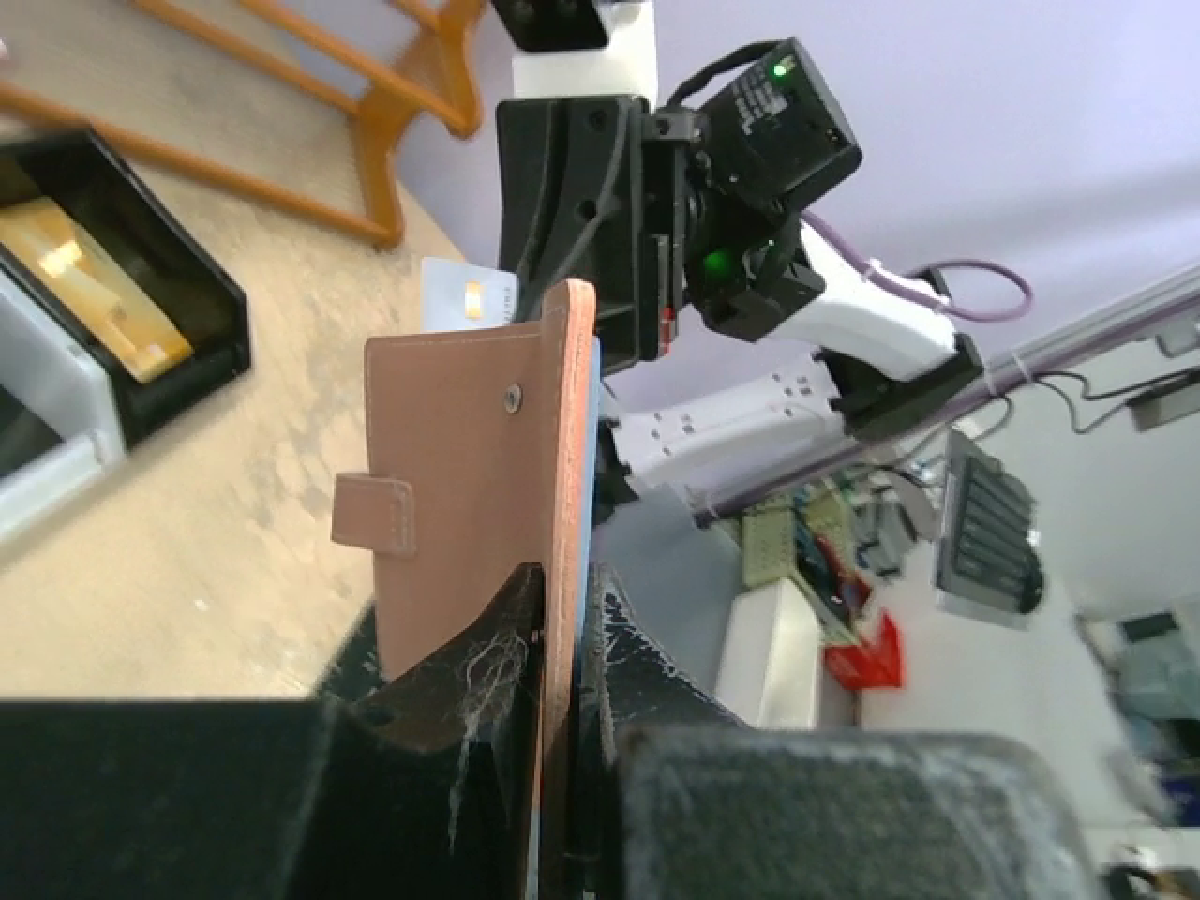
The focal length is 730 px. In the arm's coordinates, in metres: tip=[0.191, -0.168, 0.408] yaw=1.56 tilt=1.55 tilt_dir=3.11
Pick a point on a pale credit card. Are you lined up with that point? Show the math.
Pale credit card: pixel (465, 293)
Spot straight below the gripper: left of the image
Error right in the image ≈ -0.011 m, ignoring height (the point only appears right of the landing spot because of the viewpoint)
Error up in the image ≈ 0.121 m
Image right, in the arm's axes = (cos(yaw), sin(yaw)) = (cos(1.56), sin(1.56)) = (0.011, 1.000)
Image up, in the arm's axes = (-sin(yaw), cos(yaw)) = (-1.000, 0.011)
Move = error right × image right + error up × image up = -0.011 × (0.011, 1.000) + 0.121 × (-1.000, 0.011) = (-0.121, -0.010) m
Target = tip + move = (0.191, -0.168) + (-0.121, -0.010) = (0.070, -0.178) m
Length of the move = √((-0.121)² + (-0.010)²) = 0.121 m
Lined up (within 0.02 m)? 0.121 ≥ 0.02, so no
